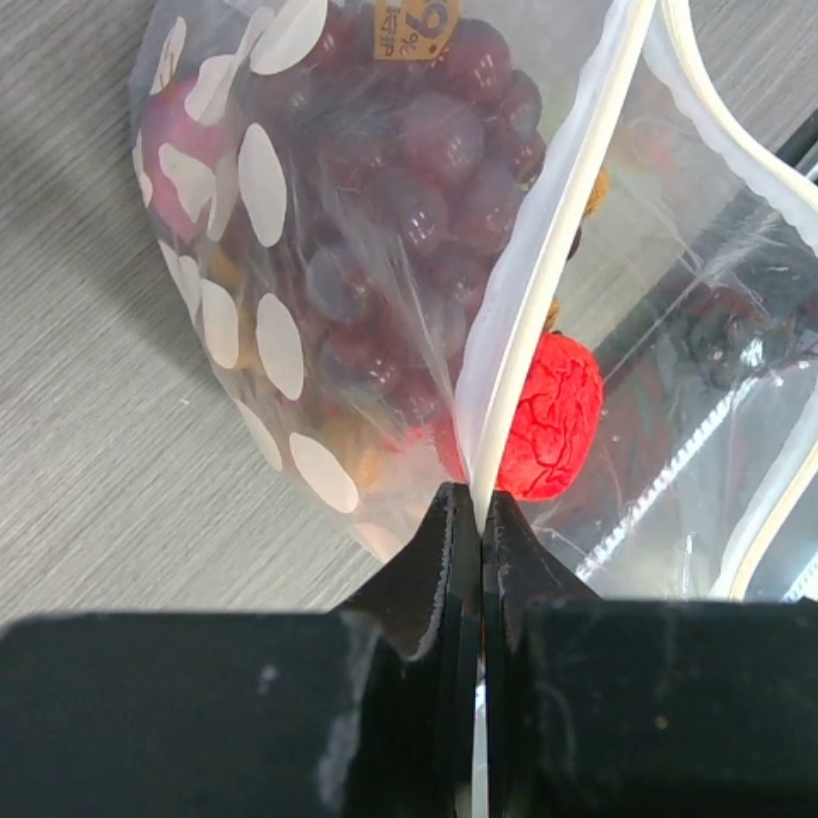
Give the along-axis distance from the fingertip plane to the red fruit at pixel x=474, y=69. (Unit: inches) Leave out the unit. 3.1
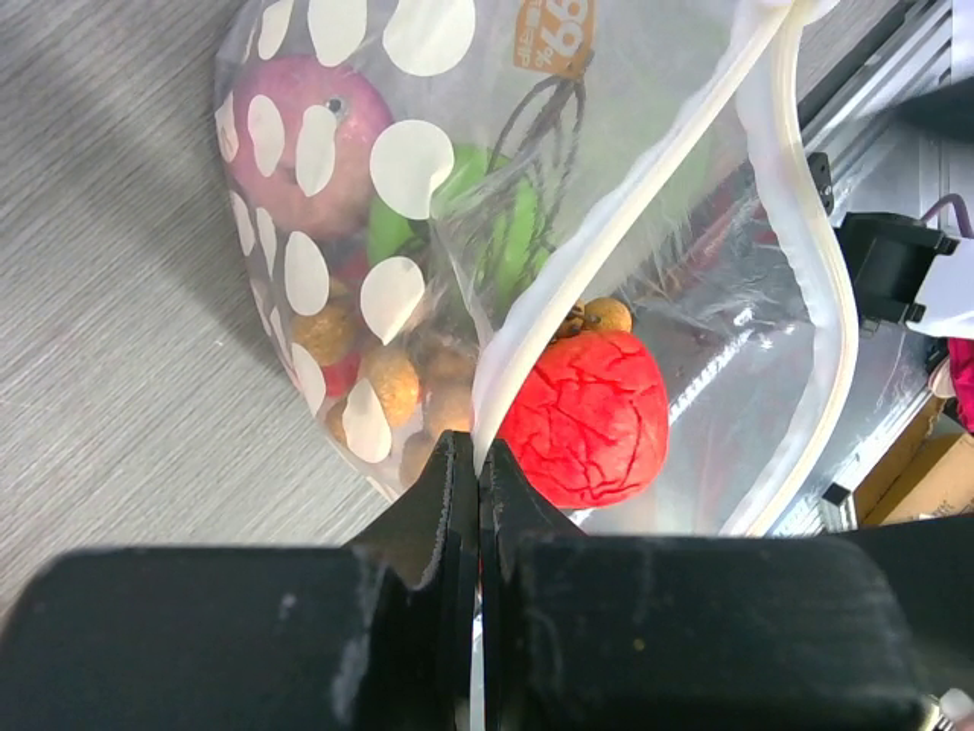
Give the along-axis distance from the fingertip plane to the red fruit at pixel x=586, y=425. (Unit: inches) Leave out the unit. 1.2
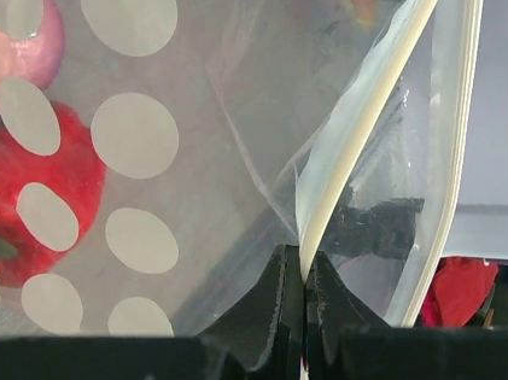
Give the along-axis distance from the fingertip plane to the glossy red pepper at pixel x=71, y=173. (Unit: inches) Leave out the unit. 2.0
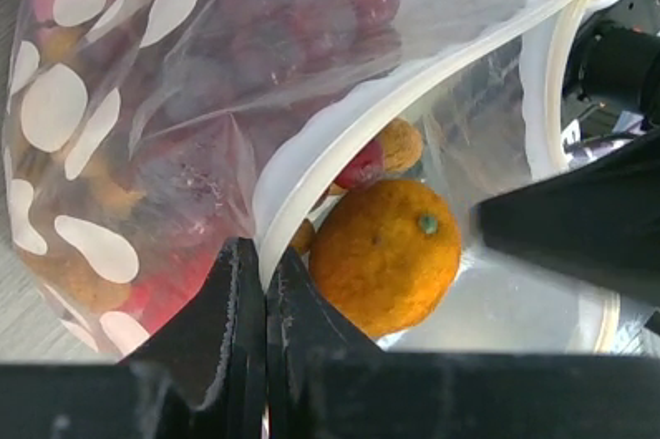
Give the along-axis distance from the fingertip plane to the red fruit at pixel x=377, y=2. (Unit: inches) Leave out the unit. 2.1
